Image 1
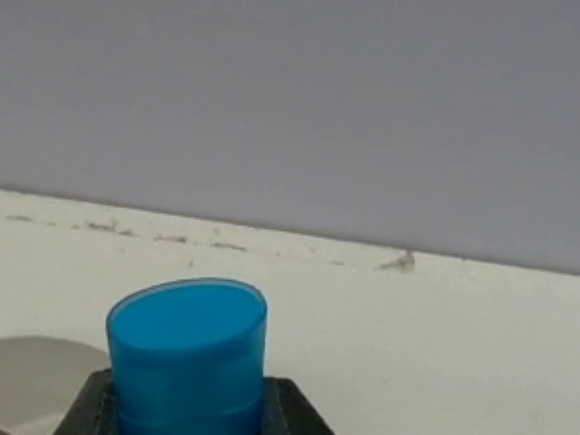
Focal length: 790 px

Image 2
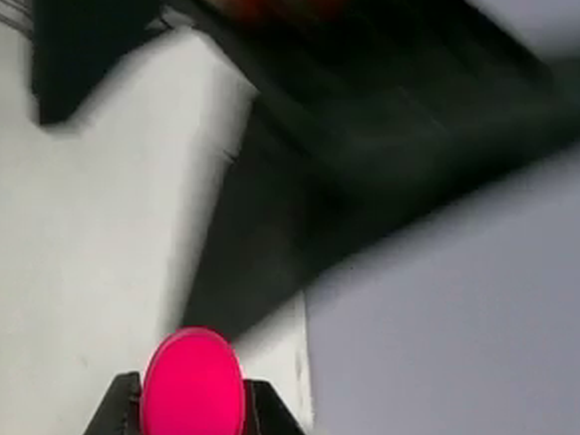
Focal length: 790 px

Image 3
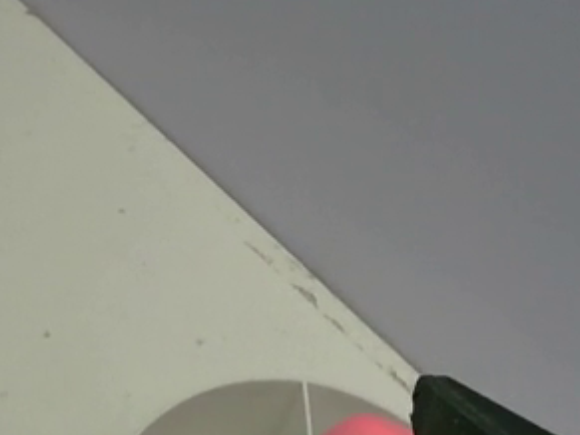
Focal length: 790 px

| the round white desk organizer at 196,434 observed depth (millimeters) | 282 |
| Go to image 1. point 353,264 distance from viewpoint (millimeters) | 385 |
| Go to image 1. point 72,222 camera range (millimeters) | 415 |
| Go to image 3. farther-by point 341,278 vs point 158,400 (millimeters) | 90 |
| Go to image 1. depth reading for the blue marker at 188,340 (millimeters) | 123 |
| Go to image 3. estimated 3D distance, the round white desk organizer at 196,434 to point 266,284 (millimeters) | 186 |
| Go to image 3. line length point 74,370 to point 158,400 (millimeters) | 44 |
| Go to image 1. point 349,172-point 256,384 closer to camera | point 256,384 |
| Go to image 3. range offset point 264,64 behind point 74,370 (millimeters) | 89 |
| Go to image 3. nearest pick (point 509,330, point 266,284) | point 509,330 |
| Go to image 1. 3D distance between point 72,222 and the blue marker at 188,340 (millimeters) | 310 |
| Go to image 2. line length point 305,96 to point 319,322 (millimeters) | 498 |
